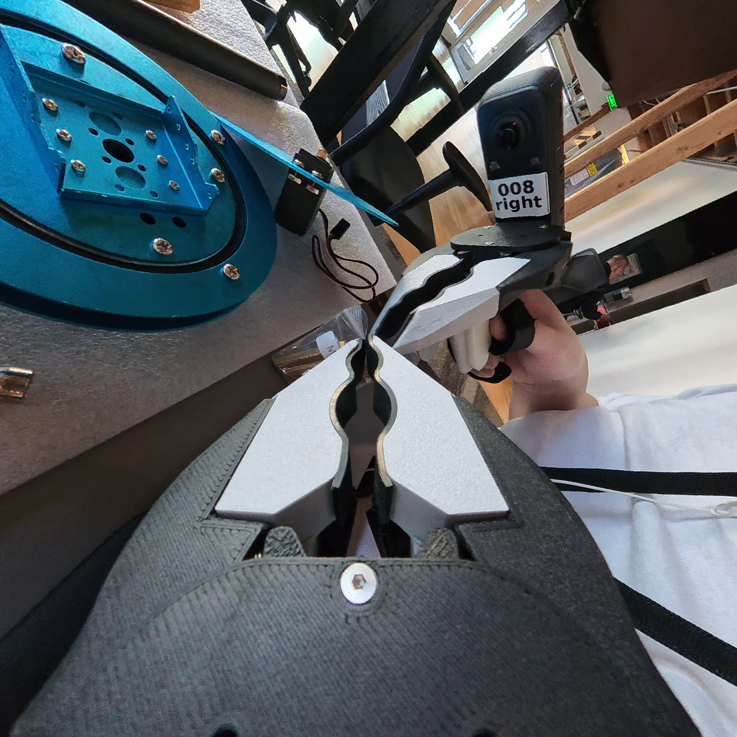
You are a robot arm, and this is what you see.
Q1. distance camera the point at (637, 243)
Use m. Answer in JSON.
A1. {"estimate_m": 4.608}

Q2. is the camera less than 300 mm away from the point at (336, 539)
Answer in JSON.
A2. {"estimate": true}

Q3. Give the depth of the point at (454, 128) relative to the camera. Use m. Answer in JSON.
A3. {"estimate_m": 4.394}

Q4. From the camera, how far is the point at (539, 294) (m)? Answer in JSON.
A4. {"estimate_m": 0.220}

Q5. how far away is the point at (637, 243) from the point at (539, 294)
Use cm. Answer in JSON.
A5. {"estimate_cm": 613.4}

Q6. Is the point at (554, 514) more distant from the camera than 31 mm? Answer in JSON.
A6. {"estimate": true}

